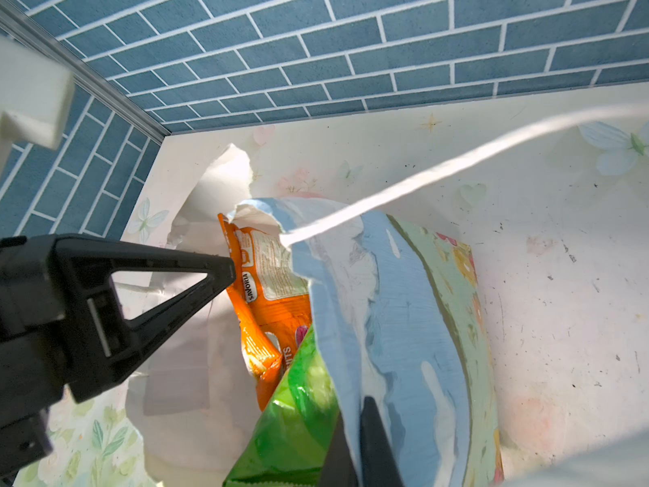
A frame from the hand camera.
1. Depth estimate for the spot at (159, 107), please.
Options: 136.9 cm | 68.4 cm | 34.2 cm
68.4 cm
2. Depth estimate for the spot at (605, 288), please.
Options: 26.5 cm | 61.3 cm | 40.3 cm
26.5 cm
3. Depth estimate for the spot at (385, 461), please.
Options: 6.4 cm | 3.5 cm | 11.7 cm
6.4 cm
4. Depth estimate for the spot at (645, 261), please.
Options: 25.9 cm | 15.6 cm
25.9 cm
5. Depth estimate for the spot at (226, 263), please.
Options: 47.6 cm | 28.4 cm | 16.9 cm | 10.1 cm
16.9 cm
